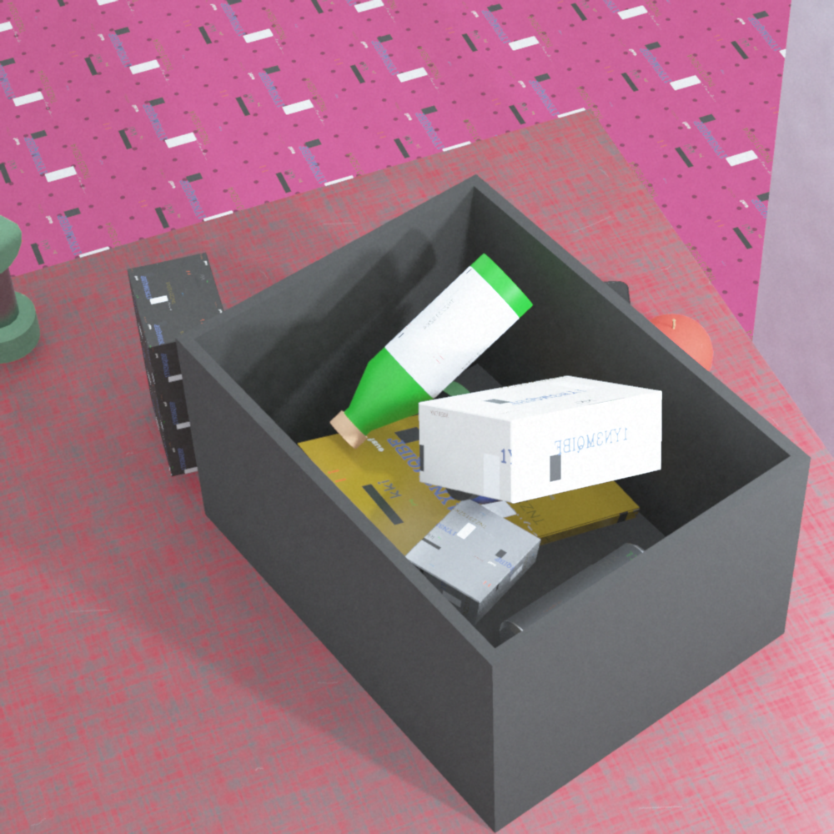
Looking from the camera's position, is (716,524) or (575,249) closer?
(716,524)

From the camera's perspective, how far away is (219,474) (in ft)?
5.947

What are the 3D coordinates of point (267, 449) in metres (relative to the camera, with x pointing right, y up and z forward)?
(-0.114, -0.024, 1.685)

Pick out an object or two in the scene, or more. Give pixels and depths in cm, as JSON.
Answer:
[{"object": "box", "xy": [539, 438], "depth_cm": 158.1}]

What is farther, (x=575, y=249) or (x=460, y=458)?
(x=575, y=249)

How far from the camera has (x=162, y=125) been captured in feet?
10.648

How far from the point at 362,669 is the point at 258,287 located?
47.1 centimetres

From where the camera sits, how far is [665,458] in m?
1.797

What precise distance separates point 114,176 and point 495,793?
5.665 ft

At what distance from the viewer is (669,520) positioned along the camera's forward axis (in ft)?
6.051

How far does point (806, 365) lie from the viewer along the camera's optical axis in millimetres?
2499

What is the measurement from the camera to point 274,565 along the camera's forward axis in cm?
181.1

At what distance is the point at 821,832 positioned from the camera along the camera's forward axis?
167.4cm

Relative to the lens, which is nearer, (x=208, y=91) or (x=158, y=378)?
(x=158, y=378)

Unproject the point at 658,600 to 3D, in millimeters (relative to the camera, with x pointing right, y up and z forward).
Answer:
(177, -134, 1618)

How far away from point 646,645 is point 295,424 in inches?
15.65

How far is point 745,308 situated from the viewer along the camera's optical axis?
2.958 m

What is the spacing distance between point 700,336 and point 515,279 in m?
0.188
